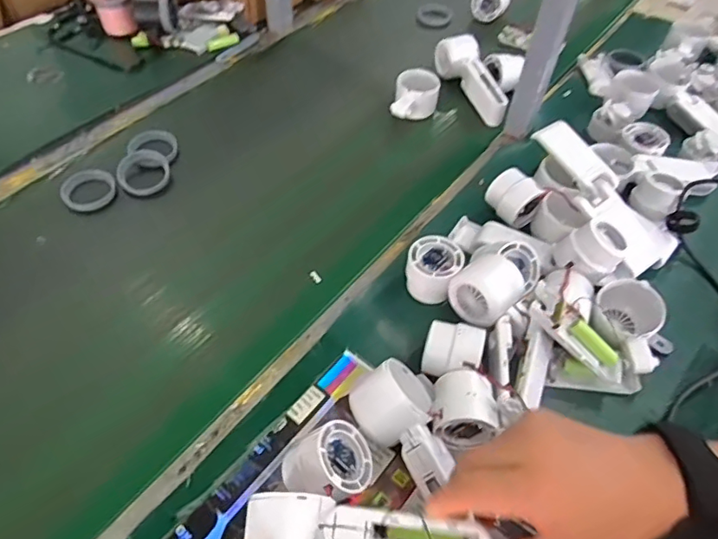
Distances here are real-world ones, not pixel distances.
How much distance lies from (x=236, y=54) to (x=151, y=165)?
0.891ft

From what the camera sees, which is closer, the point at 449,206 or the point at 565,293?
the point at 565,293

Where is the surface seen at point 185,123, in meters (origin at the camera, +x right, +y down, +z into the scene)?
(-0.232, -0.196, 0.710)

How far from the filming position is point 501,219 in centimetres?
59.8

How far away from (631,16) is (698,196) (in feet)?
1.67

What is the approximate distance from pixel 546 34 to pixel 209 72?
478 mm

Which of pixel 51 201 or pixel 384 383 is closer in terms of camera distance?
pixel 384 383

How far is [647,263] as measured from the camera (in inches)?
21.82

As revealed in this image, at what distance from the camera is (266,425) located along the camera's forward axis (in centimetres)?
45.6

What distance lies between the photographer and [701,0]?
97.9 cm

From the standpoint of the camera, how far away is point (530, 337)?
46.8 cm

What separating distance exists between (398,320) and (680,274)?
314mm

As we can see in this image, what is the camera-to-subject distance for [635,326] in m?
0.53

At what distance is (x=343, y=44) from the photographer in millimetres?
889

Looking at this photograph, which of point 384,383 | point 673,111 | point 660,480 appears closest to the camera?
point 660,480

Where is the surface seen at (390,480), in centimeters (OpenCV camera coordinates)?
(2.6, 17.4, 43.7)

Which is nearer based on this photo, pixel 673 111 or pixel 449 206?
pixel 449 206

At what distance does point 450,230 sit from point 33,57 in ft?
2.26

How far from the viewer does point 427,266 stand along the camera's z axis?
0.52m

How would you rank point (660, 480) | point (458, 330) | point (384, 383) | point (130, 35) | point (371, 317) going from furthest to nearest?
point (130, 35) > point (371, 317) > point (458, 330) > point (384, 383) > point (660, 480)

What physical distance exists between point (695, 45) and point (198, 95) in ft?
2.48

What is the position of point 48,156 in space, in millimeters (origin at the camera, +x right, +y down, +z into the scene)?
(-392, -143, 670)

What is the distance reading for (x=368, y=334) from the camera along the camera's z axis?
52.8 centimetres
